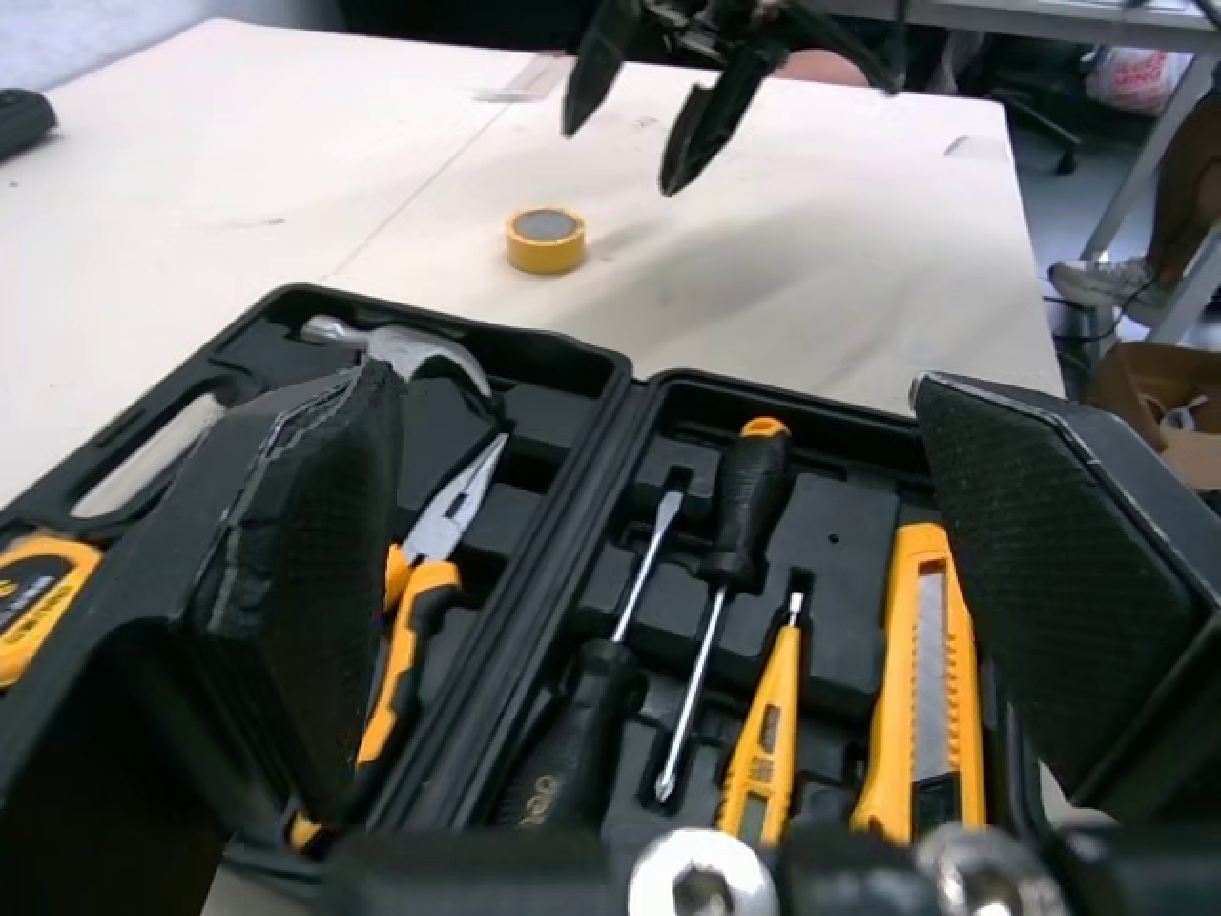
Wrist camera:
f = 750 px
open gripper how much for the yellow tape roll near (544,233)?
About 4.3cm.

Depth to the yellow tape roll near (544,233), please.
About 42.6cm.

